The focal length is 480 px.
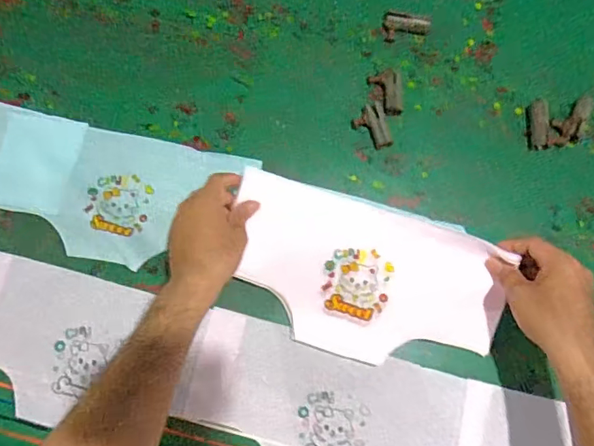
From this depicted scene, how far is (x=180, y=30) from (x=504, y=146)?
17.54 inches

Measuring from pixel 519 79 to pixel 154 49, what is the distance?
0.47 meters

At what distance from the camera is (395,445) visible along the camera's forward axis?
539mm

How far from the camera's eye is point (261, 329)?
1.834ft

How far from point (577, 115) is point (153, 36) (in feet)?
1.81

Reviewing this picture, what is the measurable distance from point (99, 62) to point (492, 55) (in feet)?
1.69

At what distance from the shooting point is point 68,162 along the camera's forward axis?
1.926ft

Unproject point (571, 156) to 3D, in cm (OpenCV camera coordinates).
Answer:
(33.5, -8.1, 59.3)

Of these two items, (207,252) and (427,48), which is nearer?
(207,252)

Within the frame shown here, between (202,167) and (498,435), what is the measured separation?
458 mm

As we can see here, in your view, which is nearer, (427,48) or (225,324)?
(225,324)

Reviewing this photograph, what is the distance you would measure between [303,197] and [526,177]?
27.4cm

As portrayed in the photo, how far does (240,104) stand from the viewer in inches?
24.41

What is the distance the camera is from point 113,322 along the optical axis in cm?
55.8

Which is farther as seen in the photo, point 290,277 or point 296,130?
point 296,130

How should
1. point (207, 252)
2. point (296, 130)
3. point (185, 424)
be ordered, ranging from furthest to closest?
1. point (296, 130)
2. point (185, 424)
3. point (207, 252)

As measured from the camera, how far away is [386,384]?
549 millimetres

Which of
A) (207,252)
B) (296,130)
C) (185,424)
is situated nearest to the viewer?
(207,252)

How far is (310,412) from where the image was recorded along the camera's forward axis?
1.774ft

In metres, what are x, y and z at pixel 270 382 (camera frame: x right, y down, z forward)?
(-0.030, 0.182, 0.549)

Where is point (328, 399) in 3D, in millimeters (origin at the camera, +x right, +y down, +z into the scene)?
(35, 199, 544)

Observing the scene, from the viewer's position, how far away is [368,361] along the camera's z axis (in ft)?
1.80

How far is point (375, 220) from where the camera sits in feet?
1.84
